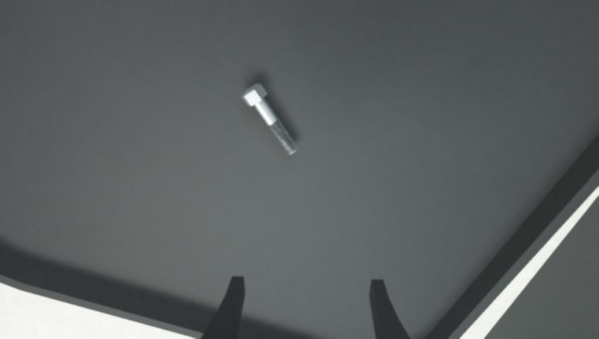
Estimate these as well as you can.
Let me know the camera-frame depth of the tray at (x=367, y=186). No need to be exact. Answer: In this image, the depth of the tray at (x=367, y=186) is roughly 17 centimeters.
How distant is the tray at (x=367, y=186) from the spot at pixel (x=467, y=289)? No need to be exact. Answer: From the spot at pixel (x=467, y=289) to the tray at (x=367, y=186) it is 8 centimeters.
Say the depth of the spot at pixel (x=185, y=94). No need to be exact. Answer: The camera is separated from the spot at pixel (x=185, y=94) by 15 centimeters.
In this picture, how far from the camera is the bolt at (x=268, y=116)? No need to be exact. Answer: The z-distance from the camera to the bolt at (x=268, y=116) is 15 centimeters.
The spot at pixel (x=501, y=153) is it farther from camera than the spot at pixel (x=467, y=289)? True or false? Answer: False.
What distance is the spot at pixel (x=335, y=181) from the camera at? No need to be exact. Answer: The spot at pixel (x=335, y=181) sits 17 centimeters from the camera.
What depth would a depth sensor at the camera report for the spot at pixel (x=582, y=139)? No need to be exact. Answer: In camera coordinates, the spot at pixel (x=582, y=139) has a depth of 16 centimeters.
